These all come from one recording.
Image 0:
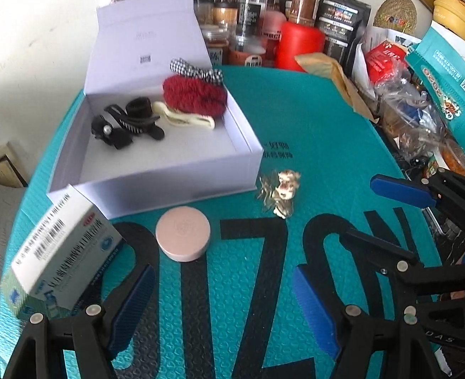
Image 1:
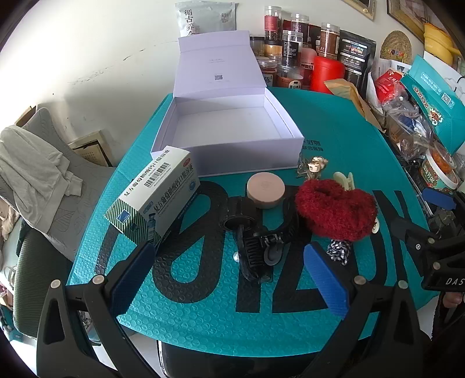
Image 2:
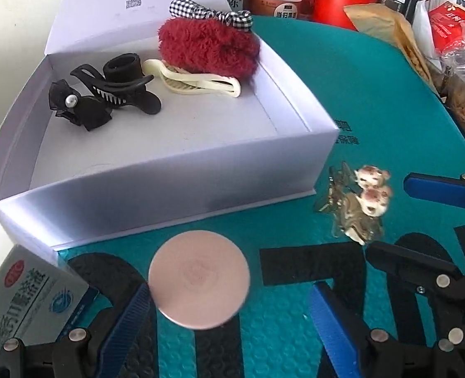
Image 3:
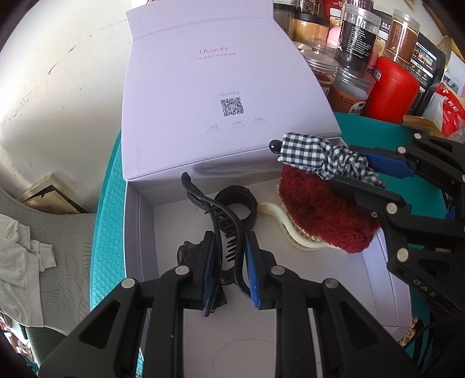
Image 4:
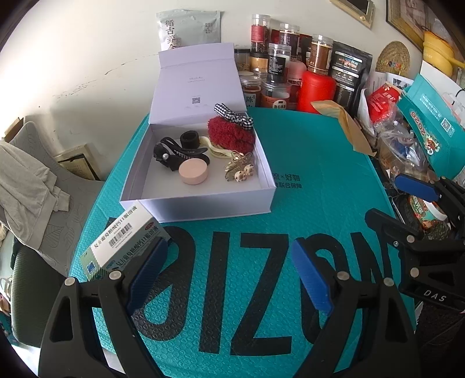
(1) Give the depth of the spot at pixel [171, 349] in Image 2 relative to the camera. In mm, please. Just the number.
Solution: 113
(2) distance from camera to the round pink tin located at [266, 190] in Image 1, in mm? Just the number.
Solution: 230
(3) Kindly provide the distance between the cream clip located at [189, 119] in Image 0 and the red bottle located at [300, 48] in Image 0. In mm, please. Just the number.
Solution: 307
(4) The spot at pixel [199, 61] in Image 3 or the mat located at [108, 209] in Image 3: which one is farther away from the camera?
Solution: mat located at [108, 209] in Image 3
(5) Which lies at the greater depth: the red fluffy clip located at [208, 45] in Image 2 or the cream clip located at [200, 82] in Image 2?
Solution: cream clip
